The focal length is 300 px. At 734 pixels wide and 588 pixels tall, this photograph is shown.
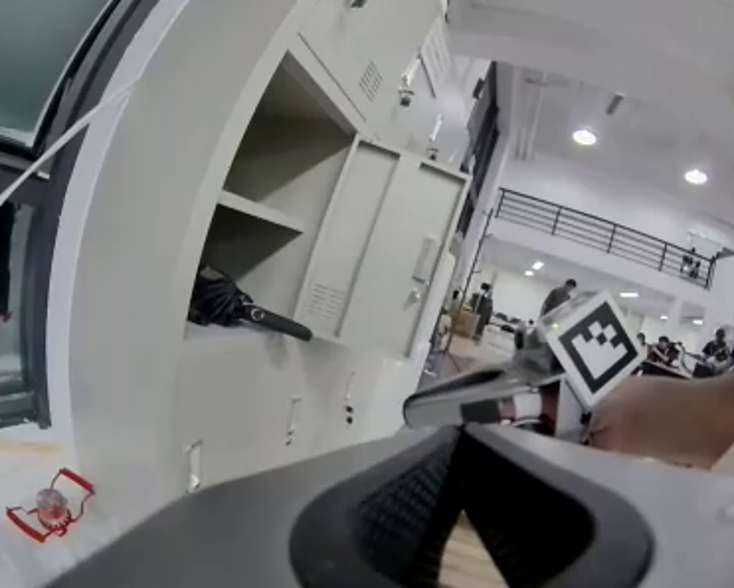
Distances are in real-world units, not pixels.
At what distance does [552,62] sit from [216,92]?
6.281 ft

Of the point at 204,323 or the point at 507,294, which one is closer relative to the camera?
the point at 204,323

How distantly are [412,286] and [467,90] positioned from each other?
255.1 centimetres

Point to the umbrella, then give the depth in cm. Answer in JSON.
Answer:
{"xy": [236, 305], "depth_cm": 50.9}

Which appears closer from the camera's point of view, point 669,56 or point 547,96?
point 669,56

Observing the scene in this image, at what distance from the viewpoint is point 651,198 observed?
4.38 m

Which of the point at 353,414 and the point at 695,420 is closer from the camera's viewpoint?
the point at 695,420

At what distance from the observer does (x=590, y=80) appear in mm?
1192

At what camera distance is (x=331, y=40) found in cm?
40.9

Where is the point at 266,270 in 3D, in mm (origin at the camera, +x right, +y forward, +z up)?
(-227, 681, 52)

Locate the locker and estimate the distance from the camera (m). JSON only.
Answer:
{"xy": [388, 18], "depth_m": 0.481}

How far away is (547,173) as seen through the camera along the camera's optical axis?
5303mm

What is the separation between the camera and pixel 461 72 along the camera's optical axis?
2000 millimetres

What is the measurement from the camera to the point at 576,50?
1184 millimetres

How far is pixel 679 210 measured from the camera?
4.09 metres

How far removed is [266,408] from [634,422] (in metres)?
0.62

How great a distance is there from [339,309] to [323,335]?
62 millimetres

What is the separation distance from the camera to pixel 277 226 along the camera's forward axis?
26.51 inches

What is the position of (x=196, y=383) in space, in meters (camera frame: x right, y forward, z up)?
(-0.258, 0.436, -0.131)
